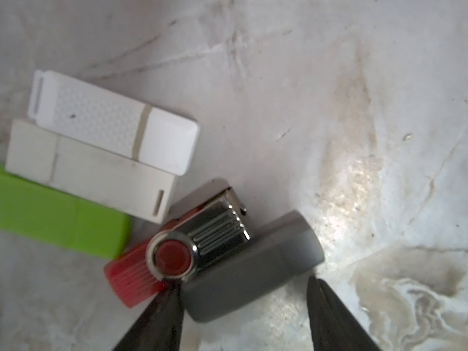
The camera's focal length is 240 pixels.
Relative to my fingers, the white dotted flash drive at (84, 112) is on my left.
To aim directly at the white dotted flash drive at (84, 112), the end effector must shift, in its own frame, up.
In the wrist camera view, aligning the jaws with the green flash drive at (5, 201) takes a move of 3.0 inches left and 1.6 inches up.
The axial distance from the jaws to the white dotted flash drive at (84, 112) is 0.3 inches.
